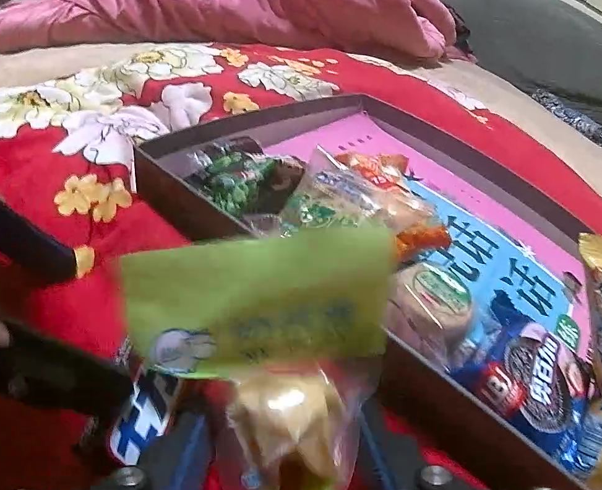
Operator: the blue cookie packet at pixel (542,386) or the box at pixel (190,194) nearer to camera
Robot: That's the blue cookie packet.
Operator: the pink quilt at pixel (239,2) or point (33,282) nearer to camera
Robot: That's point (33,282).
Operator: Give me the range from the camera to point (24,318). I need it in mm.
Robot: About 125 mm from the camera.
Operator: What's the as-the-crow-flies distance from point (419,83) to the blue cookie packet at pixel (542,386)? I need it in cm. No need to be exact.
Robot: About 52 cm, straight-line.
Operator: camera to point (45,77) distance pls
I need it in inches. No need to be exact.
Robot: Estimated at 15 in.
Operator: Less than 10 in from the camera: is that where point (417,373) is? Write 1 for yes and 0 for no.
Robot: 1
